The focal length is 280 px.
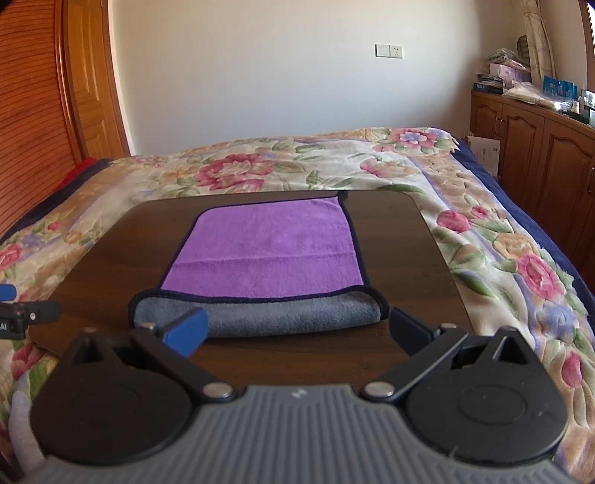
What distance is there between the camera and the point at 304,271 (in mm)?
358

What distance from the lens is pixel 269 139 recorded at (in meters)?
0.970

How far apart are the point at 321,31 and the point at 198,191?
4.351 feet

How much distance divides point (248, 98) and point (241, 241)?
145.5cm

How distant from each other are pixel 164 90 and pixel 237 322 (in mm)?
1889

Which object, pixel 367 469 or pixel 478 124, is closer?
pixel 367 469

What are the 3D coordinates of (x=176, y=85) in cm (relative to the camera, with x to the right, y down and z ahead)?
(-83.2, -107.3, 149.2)

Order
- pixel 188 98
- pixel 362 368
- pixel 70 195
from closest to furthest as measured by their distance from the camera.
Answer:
1. pixel 362 368
2. pixel 70 195
3. pixel 188 98

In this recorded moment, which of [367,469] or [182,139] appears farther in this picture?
[182,139]

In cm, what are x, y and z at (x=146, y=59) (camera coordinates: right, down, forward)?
(-106.5, -129.1, 136.9)

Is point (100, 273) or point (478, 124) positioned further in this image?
point (478, 124)

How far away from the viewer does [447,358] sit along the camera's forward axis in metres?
0.069

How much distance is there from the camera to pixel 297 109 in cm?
155.6

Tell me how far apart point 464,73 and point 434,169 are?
1.268 meters

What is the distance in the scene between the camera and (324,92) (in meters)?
1.482

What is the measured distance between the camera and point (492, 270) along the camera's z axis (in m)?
0.341

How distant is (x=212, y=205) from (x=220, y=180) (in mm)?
201

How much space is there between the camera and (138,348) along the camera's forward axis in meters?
0.074

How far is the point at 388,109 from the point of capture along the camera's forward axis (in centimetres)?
149.6

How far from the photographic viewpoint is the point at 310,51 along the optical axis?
134.4 cm

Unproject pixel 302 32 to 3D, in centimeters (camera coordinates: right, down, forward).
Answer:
(1.4, -125.9, 128.2)

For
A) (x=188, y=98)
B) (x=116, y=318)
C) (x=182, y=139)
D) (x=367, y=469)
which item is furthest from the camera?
(x=182, y=139)

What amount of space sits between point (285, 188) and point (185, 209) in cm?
22.9
